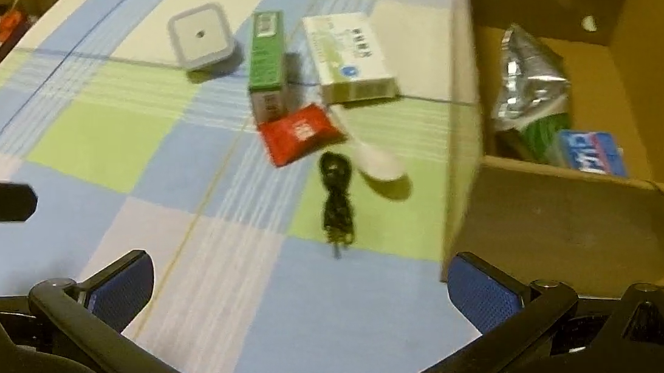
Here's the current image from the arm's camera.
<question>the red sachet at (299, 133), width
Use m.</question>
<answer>Roughly 0.04 m.</answer>
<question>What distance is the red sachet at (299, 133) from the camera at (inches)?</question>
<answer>Somewhere near 15 in.</answer>
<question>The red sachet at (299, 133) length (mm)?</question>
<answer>I make the red sachet at (299, 133) about 60 mm.</answer>
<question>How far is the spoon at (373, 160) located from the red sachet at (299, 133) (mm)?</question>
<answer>About 68 mm apart.</answer>
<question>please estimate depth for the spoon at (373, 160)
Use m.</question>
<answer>Its depth is about 0.37 m.</answer>
